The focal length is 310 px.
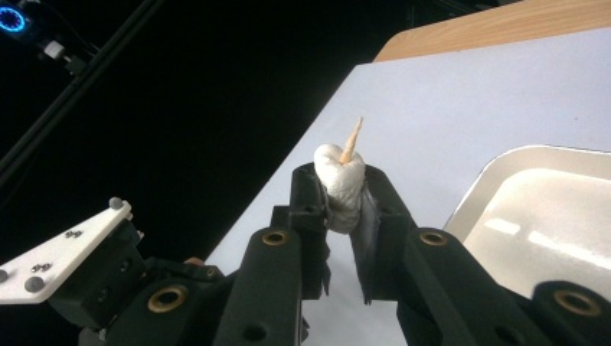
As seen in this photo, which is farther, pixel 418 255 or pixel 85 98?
pixel 85 98

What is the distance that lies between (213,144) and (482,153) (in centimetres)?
89.3

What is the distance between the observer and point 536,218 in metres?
0.20

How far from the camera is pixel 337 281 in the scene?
28.7 centimetres

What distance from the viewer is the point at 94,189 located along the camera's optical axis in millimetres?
905

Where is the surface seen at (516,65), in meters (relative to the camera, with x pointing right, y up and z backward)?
(0.199, 0.101, -0.293)

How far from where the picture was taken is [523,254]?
19.5 cm

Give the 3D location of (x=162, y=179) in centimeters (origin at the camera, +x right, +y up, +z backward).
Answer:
(-44.7, -2.1, -97.9)

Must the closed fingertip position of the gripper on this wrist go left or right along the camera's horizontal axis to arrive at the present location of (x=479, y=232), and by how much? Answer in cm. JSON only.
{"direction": "right", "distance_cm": 11.5}

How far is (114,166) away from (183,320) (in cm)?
102.1

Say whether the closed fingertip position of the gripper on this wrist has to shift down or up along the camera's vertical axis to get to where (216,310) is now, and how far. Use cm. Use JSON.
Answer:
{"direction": "down", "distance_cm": 2.0}

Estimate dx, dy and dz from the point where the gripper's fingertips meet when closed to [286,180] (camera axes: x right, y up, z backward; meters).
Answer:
(-0.037, -0.006, -0.361)

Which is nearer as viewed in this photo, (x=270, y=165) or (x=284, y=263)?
(x=284, y=263)

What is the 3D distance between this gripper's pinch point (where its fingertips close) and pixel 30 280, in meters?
0.15

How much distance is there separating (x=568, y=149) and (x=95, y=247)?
28.3cm

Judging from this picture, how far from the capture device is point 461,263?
2.43 inches

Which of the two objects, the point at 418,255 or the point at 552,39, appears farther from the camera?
the point at 552,39

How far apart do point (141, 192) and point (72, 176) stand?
0.596 feet

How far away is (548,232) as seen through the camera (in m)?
0.19

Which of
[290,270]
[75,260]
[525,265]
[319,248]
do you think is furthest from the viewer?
[525,265]

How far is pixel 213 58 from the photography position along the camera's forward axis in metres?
0.98

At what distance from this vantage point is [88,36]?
2.791ft

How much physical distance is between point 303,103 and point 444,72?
81.4 cm

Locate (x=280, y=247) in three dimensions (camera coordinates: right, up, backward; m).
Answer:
(-0.005, -0.016, -0.068)

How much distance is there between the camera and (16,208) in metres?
0.84

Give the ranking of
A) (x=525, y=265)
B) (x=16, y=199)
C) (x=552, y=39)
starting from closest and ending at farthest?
(x=525, y=265), (x=552, y=39), (x=16, y=199)

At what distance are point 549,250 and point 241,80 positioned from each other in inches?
38.51
